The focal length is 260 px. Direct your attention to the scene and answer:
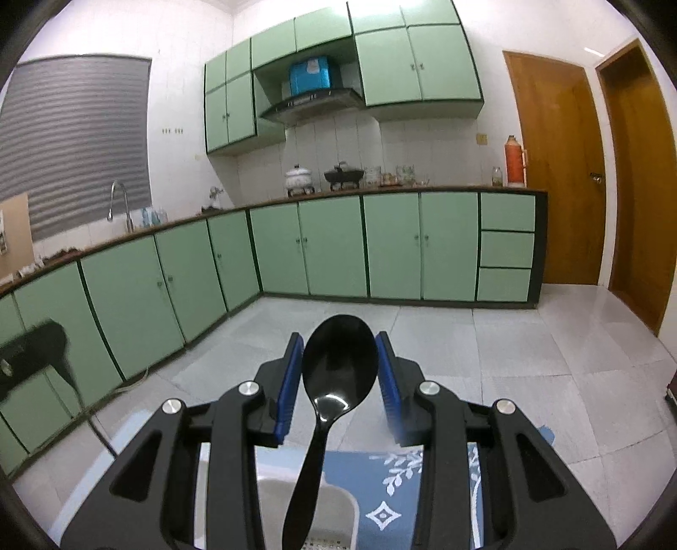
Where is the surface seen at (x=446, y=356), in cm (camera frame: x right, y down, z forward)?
(52.5, 39.1, 116.4)

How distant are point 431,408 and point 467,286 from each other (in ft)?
5.41

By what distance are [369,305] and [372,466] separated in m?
1.59

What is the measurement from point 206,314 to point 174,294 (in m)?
0.31

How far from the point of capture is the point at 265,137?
76.45 inches

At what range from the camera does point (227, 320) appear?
5.873 ft

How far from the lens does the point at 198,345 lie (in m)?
1.46

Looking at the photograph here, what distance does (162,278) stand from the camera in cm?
123.2

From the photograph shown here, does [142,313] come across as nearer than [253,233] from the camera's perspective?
Yes

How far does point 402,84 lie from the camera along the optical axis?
1.30m

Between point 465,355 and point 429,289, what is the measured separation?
0.58 meters

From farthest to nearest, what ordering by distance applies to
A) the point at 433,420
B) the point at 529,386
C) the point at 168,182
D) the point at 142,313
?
the point at 168,182, the point at 142,313, the point at 529,386, the point at 433,420

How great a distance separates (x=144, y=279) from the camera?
44.36 inches

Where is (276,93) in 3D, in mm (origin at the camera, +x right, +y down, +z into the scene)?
(-594, -1726, 1948)

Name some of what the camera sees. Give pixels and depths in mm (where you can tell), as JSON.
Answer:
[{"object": "blue placemat", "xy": [381, 490], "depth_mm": 199}, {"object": "glossy black plastic spoon", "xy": [338, 368], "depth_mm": 108}, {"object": "utensil holder", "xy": [338, 499]}]

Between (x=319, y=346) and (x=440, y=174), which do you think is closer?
(x=319, y=346)

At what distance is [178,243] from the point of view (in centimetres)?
133.8

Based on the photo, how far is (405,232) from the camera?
5.120 ft
